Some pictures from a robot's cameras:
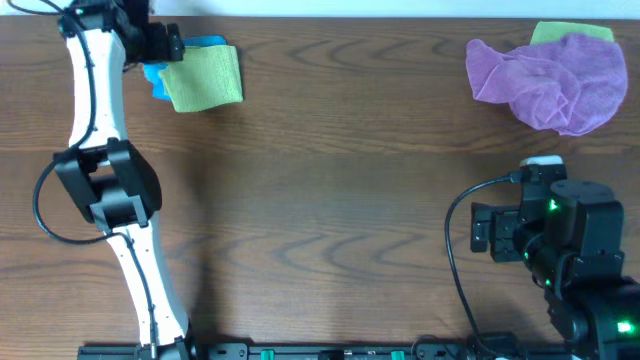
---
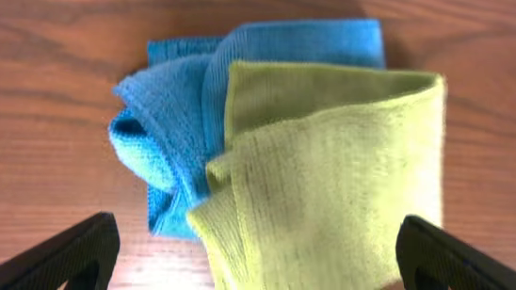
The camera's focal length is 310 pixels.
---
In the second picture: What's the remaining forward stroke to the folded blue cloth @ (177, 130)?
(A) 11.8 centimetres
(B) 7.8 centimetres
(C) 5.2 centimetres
(B)

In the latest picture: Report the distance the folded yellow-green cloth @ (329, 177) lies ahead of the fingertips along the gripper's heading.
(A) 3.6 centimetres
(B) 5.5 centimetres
(B)

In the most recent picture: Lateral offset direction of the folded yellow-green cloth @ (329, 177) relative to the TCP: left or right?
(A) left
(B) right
(B)

